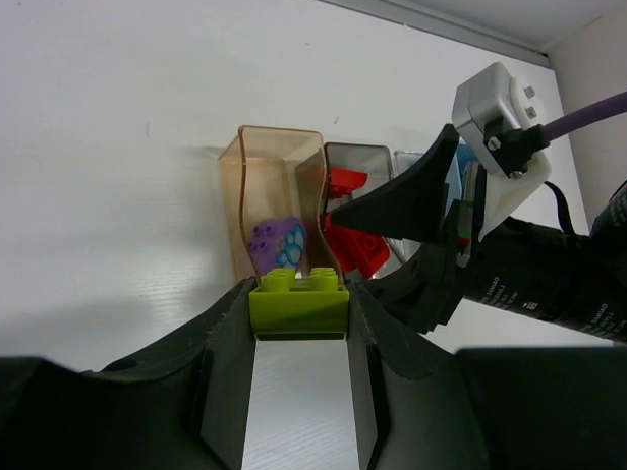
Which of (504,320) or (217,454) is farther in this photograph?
(504,320)

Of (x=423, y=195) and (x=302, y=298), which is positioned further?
(x=423, y=195)

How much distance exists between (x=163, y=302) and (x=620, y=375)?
0.338 meters

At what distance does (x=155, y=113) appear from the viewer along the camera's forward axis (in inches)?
13.94

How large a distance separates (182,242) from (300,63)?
24.4 cm

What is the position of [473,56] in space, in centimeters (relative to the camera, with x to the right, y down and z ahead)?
(25.5, -28.4, 62.8)

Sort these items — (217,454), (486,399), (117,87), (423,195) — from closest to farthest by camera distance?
(486,399) → (217,454) → (423,195) → (117,87)

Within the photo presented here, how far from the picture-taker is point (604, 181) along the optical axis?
739mm

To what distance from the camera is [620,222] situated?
18.4 cm

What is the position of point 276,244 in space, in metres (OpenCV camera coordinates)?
(-0.032, 0.008, 0.347)

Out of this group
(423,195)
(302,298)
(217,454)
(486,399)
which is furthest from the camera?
(423,195)

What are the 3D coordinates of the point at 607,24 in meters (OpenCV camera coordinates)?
(0.534, -0.382, 0.714)

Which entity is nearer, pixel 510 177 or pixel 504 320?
pixel 510 177

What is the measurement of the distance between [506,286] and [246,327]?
0.541 feet

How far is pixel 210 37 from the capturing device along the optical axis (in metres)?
0.395

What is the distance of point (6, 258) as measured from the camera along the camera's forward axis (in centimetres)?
28.3

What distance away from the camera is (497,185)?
0.192m

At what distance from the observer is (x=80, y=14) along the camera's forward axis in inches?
13.24

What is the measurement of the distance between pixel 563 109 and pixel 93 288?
0.878m

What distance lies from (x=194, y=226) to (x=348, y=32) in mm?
318

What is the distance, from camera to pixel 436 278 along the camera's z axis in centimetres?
19.0

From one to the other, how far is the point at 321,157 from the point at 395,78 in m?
0.233

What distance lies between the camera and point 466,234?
0.661 ft
